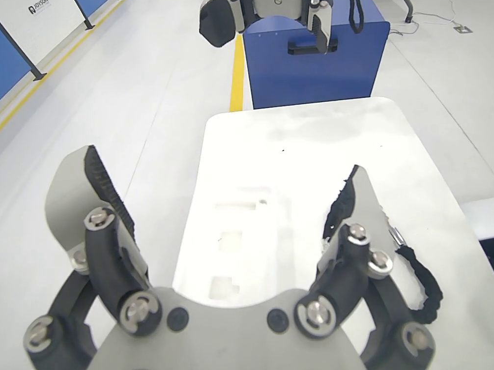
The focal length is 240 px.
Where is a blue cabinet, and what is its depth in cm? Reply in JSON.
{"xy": [317, 78], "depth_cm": 75.5}
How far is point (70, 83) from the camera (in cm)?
256.6
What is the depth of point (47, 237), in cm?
132.0
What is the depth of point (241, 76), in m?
2.02
